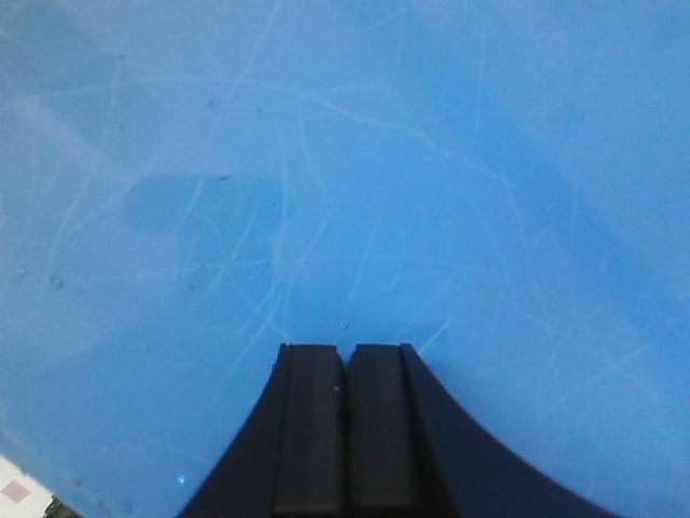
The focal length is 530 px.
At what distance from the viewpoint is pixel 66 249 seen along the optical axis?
12.4 cm

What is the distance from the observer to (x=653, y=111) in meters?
0.131

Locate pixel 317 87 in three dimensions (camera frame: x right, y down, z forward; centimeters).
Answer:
(-0.6, -3.6, 12.5)

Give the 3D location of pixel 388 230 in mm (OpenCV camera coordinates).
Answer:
(11, -3, 127)

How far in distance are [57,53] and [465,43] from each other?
9.3 cm

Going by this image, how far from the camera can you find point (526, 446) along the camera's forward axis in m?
0.131

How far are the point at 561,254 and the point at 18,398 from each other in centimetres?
13.3

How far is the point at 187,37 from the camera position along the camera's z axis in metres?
0.123

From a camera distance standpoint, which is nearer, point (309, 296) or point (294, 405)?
point (294, 405)

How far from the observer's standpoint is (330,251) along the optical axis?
0.413 ft

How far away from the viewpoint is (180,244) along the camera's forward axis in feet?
0.409

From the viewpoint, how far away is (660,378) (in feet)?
0.442

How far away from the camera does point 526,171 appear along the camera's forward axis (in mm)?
128

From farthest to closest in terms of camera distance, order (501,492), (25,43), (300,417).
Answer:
(25,43)
(300,417)
(501,492)

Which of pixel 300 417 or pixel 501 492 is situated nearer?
pixel 501 492

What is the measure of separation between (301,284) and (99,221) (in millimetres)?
49

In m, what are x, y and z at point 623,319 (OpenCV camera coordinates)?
(0.069, 0.019, 0.133)

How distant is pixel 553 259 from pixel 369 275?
0.045 metres

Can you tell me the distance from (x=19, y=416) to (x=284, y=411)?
0.249ft

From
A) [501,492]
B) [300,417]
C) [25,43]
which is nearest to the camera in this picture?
[501,492]

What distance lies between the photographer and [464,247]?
129 mm

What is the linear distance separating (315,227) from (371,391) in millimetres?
44
